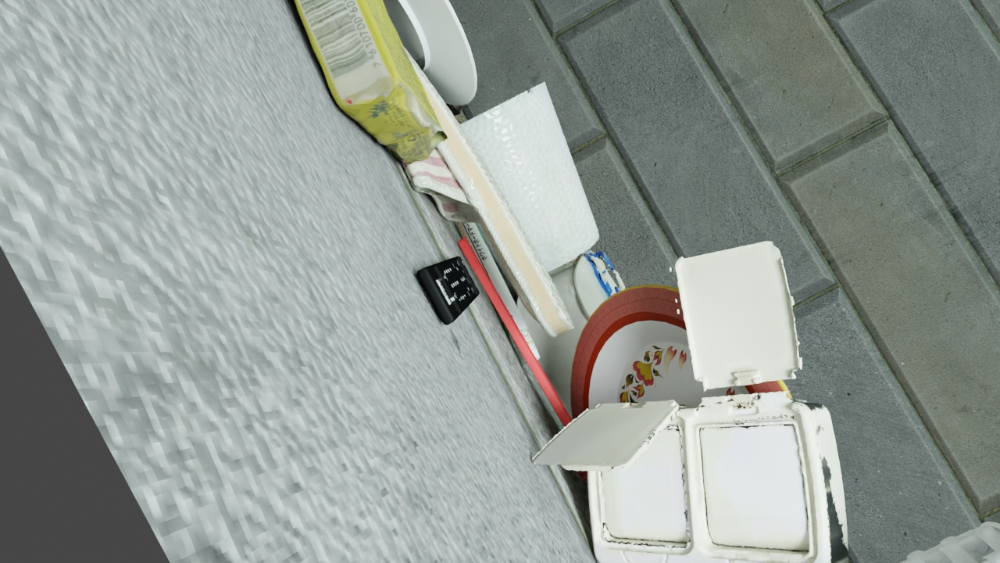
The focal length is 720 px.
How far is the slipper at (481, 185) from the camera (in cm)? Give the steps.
Opposite edges: (408, 58), (563, 331)
Real size across the view ≈ 23.4 cm
Size in pixels = sqrt((563 - 408)^2 + (331 - 58)^2) = 314 px
Distance = focal length * real size / size in pixels = 720 * 23.4 / 314 = 53.7 cm
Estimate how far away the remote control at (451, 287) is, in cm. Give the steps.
Opposite edges: (426, 266), (455, 319)
Real size across the view ≈ 3.5 cm
Size in pixels = sqrt((455 - 426)^2 + (319 - 266)^2) = 60 px
Distance = focal length * real size / size in pixels = 720 * 3.5 / 60 = 42.0 cm
